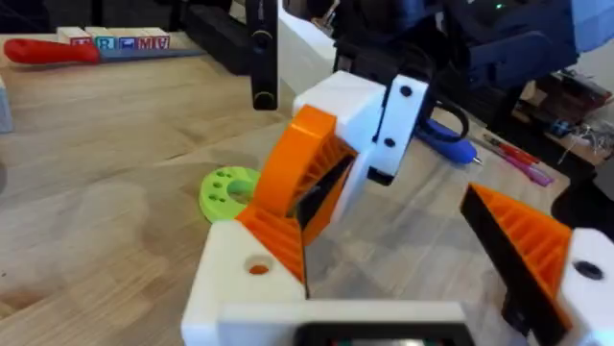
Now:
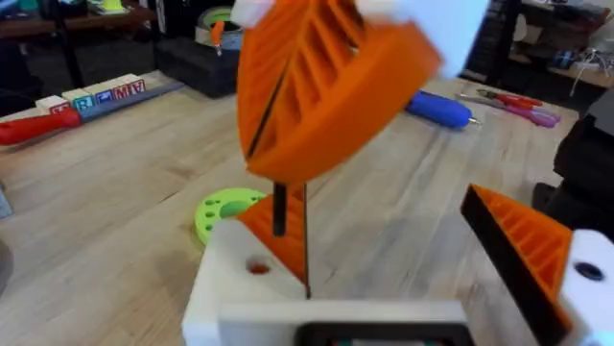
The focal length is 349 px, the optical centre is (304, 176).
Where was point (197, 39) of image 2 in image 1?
[231, 13]
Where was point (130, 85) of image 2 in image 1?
[156, 38]
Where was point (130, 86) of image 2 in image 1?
[156, 39]
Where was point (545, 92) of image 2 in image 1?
[535, 154]
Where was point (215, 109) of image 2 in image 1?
[233, 84]
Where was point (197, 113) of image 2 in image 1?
[216, 84]
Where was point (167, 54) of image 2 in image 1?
[197, 18]
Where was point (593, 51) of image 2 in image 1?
[587, 127]
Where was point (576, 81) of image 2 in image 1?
[566, 151]
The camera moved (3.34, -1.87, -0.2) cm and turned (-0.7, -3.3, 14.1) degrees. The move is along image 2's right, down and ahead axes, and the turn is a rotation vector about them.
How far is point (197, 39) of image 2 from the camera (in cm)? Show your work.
In image 1: (231, 13)
Lens distortion: small
Corrected for the turn = (231, 13) rotated by (0.7, 3.3, -14.1) degrees = (214, 30)
Shift in x = 214 - 197 = 17 px
Pixels from centre = 214 - 304 = -90 px
Depth = (focal length · move right - pixels from centre · move ahead) / shift = (349 · 3.34 - (-90) · (-0.2)) / 17 = (1165.66 - 18) / 17 = 1147.66 / 17 = 67.5 cm
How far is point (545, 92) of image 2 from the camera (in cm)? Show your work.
In image 1: (535, 154)
Lens distortion: small
Corrected for the turn = (535, 154) rotated by (0.7, 3.3, -14.1) degrees = (552, 88)
Shift in x = 552 - 545 = 7 px, too small to triangulate
Depth by eye ≈ 174.8 cm
